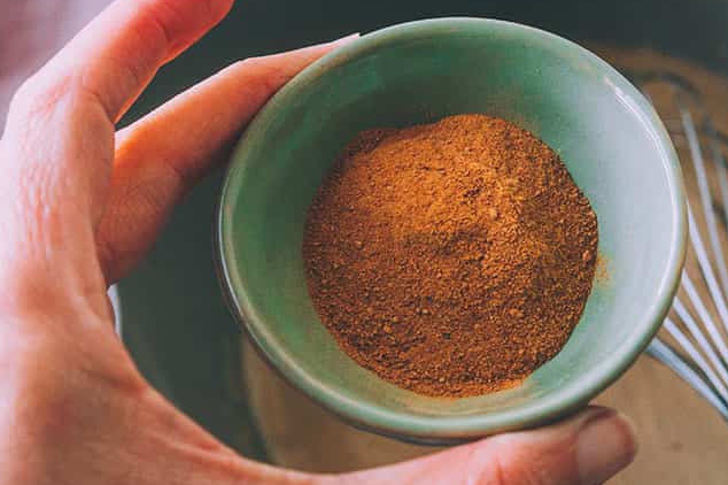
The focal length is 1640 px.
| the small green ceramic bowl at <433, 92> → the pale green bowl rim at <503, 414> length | 79 millimetres. |
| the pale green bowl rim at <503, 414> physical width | 82 millimetres. |
